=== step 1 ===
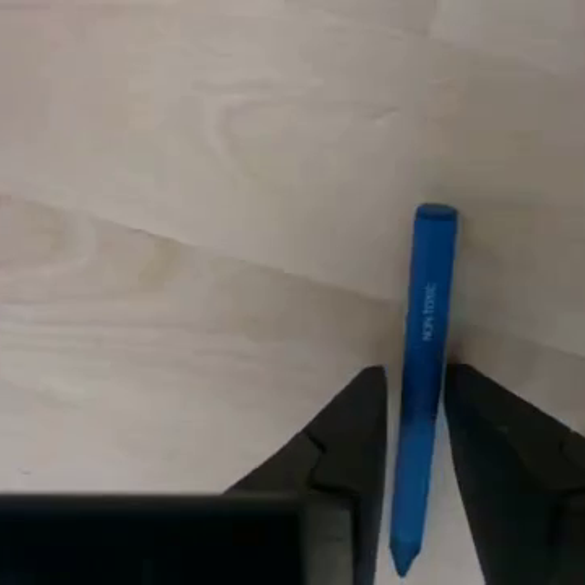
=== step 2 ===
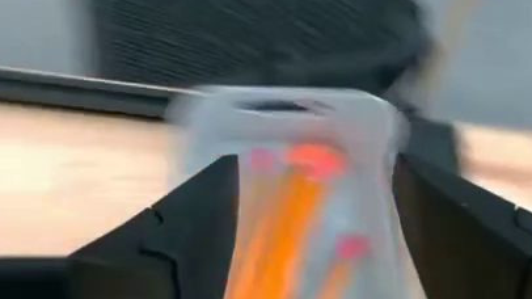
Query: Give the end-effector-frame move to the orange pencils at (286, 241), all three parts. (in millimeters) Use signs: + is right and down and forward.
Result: -2, 138, 141
